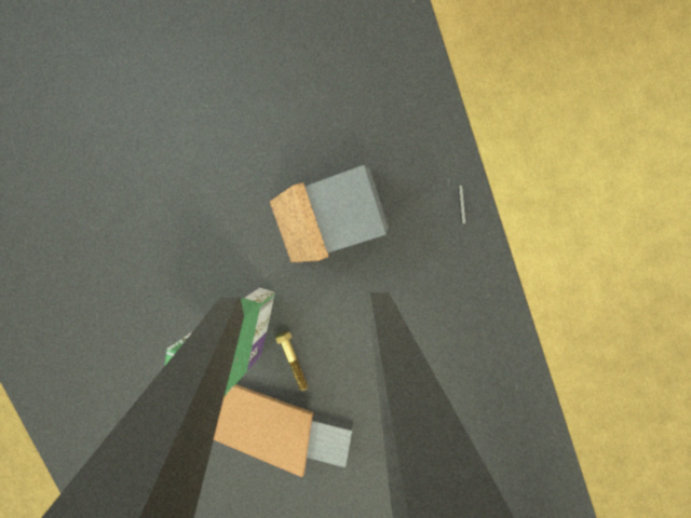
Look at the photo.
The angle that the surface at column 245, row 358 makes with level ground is 90 deg.
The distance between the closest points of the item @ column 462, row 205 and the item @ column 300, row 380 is 20.3 centimeters.
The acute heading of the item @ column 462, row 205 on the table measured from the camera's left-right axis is 82 deg.
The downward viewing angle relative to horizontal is 76 deg.
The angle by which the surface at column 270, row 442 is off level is 9 deg.
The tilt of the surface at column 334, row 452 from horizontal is 0 deg.
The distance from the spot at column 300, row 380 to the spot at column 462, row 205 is 24.1 centimeters.
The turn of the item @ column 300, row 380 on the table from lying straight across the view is 69 deg.
